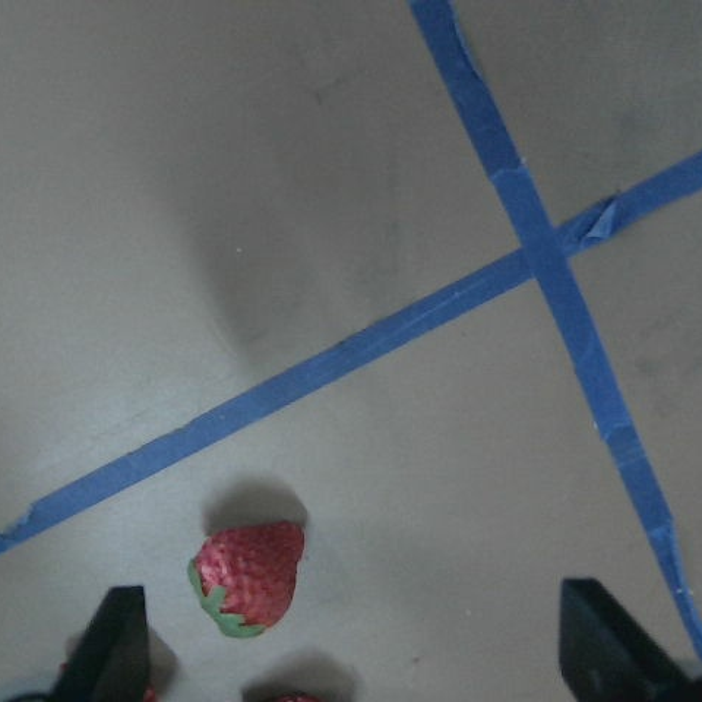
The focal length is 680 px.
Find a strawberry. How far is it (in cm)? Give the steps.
Location: (247, 575)
Opposite edges: (242, 527), (258, 634)
Span in the image = √((258 - 242)² + (634 - 527)²) = 108 px
Physical span ≈ 3.0 cm
Depth = focal length · physical span / span in the image = 680 · 3.0 / 108 = 18.9 cm
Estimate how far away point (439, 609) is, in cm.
22.8
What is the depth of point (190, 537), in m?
0.22
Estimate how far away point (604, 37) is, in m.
0.18
